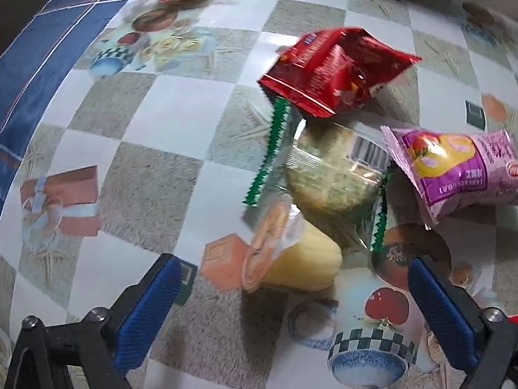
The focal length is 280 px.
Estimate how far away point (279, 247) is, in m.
0.099
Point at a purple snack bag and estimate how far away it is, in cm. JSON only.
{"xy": [464, 176], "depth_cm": 12.1}
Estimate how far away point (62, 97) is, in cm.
17.4
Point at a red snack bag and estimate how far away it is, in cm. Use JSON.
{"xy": [334, 70], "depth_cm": 14.1}
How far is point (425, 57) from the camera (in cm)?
20.4
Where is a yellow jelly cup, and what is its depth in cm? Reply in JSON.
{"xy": [289, 258], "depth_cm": 10.3}
